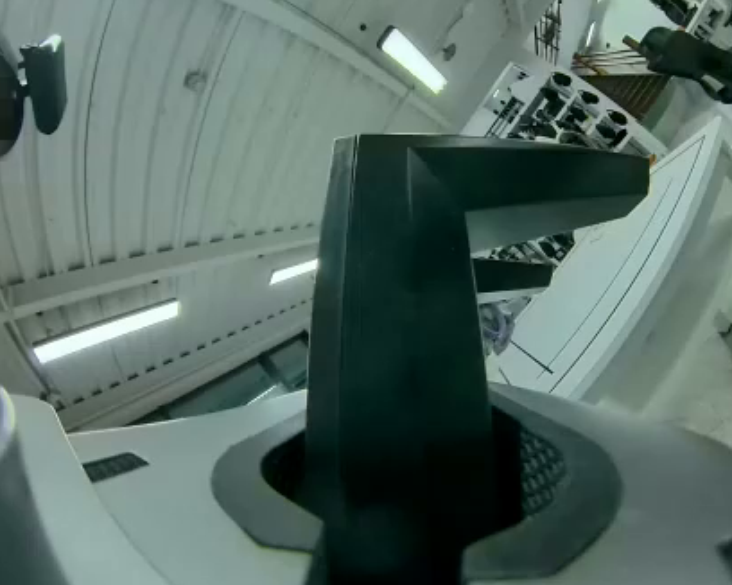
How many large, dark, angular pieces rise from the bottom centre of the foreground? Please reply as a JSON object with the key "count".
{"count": 1}
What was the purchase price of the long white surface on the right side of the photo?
The purchase price cannot be determined from the photo.
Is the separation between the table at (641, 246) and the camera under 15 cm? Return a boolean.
false
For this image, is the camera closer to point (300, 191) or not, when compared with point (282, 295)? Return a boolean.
true
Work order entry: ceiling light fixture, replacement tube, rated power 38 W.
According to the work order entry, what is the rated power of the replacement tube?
The rated power of the replacement tube is 38 W.
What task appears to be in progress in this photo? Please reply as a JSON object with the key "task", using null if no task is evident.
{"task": null}
